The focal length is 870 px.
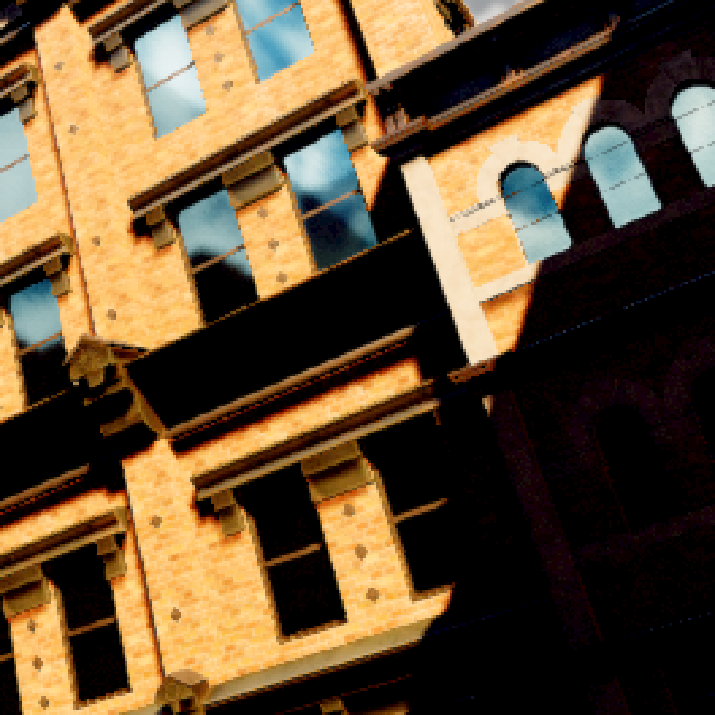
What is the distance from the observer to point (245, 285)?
38.0 feet

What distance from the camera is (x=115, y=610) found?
1192 cm

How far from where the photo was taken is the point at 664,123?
28.3 feet

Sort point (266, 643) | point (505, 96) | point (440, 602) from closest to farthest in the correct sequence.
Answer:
1. point (505, 96)
2. point (440, 602)
3. point (266, 643)

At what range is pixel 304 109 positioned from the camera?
1107 cm

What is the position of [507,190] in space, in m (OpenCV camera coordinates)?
(1.68, -1.88, 9.49)

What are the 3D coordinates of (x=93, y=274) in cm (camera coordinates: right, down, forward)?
(-371, -120, 1224)

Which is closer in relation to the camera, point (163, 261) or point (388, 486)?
point (388, 486)

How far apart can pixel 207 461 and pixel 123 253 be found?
319cm

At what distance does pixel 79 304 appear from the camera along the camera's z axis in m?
12.5

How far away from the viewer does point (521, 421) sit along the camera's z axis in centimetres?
894

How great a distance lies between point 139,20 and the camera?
12.6 m

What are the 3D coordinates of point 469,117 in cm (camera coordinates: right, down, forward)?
(127, -272, 952)

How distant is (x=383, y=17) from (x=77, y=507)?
7.75 meters

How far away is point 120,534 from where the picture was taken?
38.9 ft

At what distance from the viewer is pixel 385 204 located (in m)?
10.7

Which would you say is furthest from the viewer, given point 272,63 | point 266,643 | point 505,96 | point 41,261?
point 41,261

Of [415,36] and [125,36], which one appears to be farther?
[125,36]

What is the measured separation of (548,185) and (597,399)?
2316 millimetres

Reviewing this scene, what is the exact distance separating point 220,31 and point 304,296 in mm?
4471

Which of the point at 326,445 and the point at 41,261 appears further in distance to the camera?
the point at 41,261

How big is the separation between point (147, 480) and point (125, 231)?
11.7ft

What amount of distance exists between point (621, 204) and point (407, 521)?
4.34 m
